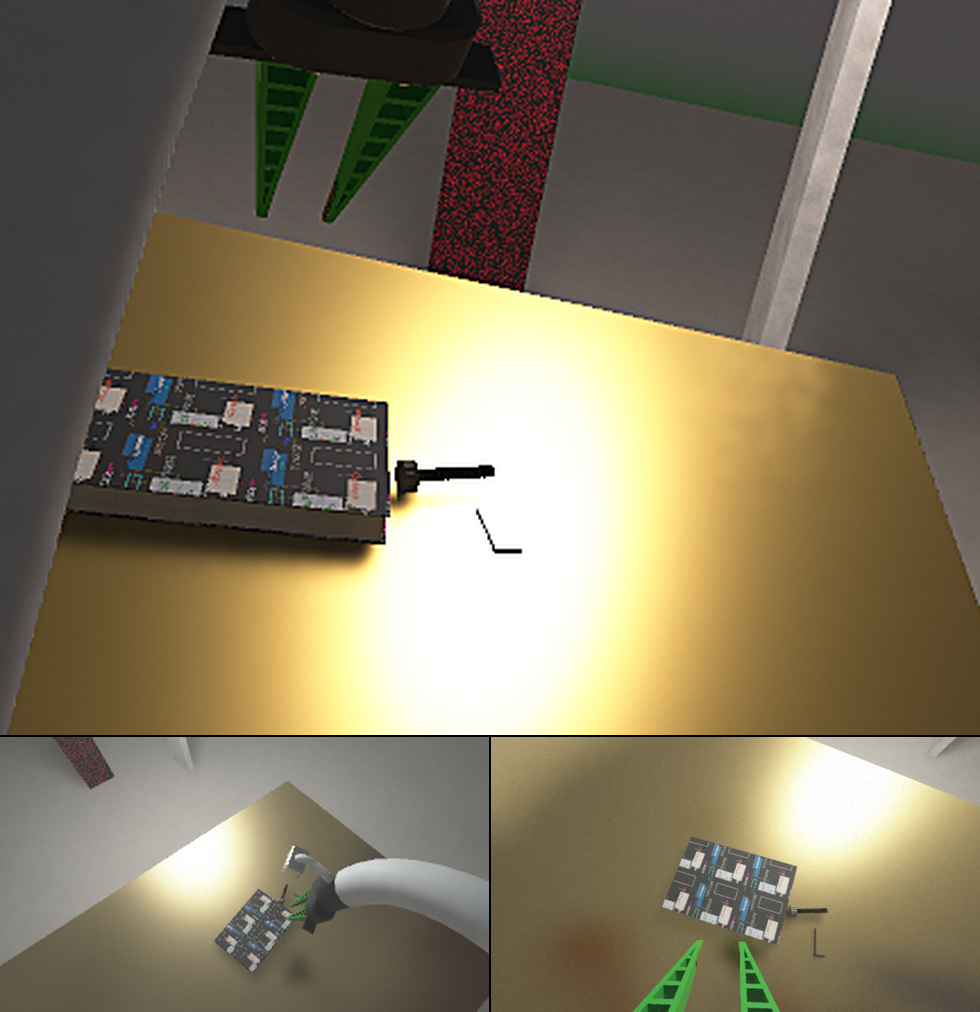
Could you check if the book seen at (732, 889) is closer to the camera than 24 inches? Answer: yep
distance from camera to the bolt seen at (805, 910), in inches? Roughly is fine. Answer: 12 inches or so.
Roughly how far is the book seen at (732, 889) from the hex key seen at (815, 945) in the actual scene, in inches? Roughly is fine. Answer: That's roughly 6 inches.
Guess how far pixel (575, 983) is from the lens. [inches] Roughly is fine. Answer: Maybe 12 inches.
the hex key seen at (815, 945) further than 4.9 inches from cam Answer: yep
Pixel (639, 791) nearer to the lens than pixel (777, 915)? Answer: nope
